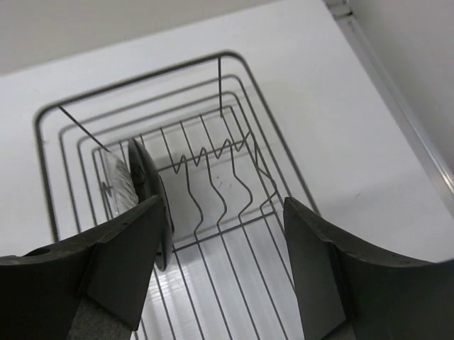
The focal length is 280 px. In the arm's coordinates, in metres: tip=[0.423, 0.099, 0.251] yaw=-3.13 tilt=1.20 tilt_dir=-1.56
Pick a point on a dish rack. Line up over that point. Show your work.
Dish rack: pixel (199, 113)
Spot straight below the gripper: (233, 239)
Error right in the image: about -0.052 m
Error up in the image: about 0.189 m
Image right, in the arm's axes = (cos(yaw), sin(yaw)) = (cos(-3.13), sin(-3.13)) = (-1.000, -0.012)
Image up, in the arm's axes = (-sin(yaw), cos(yaw)) = (0.012, -1.000)
Move = error right * image right + error up * image up = -0.052 * (-1.000, -0.012) + 0.189 * (0.012, -1.000) = (0.054, -0.188) m
New position = tip + move = (0.423, 0.099) + (0.054, -0.188) = (0.477, -0.089) m
Length of the move = sqrt(0.054^2 + (-0.188)^2) = 0.196 m
Lined up before moving (within 0.02 m)? 0.196 >= 0.02, so no
